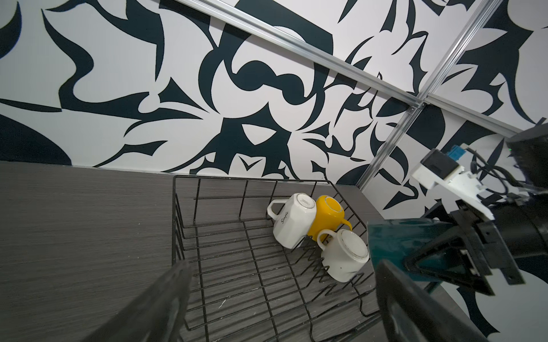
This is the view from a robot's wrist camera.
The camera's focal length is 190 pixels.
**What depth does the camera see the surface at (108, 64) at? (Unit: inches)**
Looks like 15.7 in.

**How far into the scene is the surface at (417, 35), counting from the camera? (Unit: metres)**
Depth: 0.614 m.

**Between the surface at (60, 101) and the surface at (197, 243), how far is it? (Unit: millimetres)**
Around 403 mm, point to point.

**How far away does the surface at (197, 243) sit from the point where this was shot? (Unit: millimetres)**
It's about 410 mm away.

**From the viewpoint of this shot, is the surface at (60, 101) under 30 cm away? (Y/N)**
N.

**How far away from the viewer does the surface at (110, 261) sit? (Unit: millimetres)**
Around 337 mm.

